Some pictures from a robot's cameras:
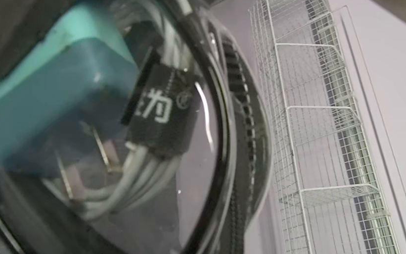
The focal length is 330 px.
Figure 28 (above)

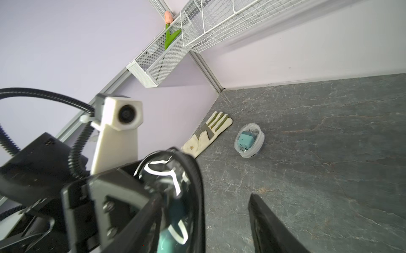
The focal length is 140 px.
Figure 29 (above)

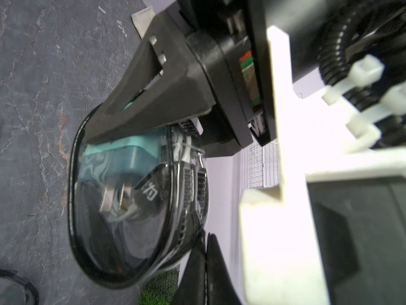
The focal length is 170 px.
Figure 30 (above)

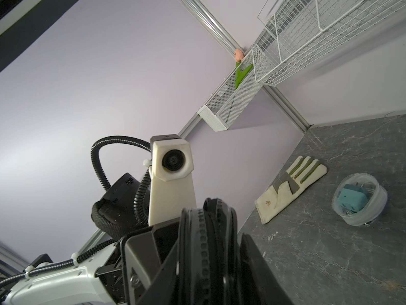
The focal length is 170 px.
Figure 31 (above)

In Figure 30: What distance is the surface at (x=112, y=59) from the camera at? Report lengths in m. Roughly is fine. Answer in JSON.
{"estimate_m": 0.42}
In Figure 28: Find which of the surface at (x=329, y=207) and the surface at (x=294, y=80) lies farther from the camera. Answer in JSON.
{"estimate": "surface at (x=294, y=80)"}
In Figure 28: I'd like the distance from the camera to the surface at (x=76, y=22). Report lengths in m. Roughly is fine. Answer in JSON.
{"estimate_m": 0.08}
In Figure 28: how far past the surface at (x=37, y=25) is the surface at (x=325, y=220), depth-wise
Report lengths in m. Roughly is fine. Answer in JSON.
{"estimate_m": 0.46}
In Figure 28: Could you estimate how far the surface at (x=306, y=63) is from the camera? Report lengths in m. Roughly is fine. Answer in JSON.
{"estimate_m": 0.65}
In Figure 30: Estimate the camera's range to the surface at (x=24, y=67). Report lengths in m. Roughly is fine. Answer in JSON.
{"estimate_m": 0.28}
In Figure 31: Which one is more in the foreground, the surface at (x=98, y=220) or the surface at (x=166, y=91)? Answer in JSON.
{"estimate": "surface at (x=98, y=220)"}
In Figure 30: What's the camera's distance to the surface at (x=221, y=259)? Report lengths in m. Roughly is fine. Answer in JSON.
{"estimate_m": 0.08}
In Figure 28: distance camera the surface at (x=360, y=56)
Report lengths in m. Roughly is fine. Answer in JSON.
{"estimate_m": 0.58}
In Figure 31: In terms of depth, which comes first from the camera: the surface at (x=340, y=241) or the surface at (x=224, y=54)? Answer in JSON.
{"estimate": "surface at (x=340, y=241)"}
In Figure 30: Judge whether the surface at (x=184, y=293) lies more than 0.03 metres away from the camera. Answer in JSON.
{"estimate": true}
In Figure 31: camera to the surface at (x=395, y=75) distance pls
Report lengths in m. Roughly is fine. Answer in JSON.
{"estimate_m": 0.37}
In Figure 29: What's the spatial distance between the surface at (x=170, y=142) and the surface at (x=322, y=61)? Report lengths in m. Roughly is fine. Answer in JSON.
{"estimate_m": 0.63}
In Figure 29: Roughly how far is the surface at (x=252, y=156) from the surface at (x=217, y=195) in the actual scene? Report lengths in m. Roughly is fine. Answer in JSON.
{"estimate_m": 0.15}
